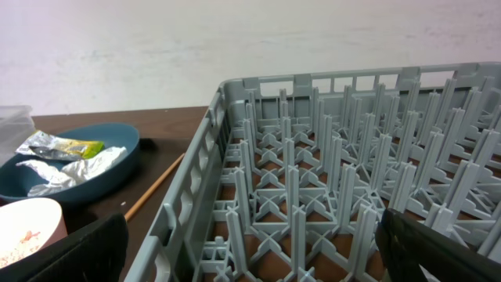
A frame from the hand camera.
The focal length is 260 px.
### Looking at the fingertips, which is closer: the dark blue plate at (119, 135) or the chopstick at (152, 189)?
a: the dark blue plate
b: the chopstick
b

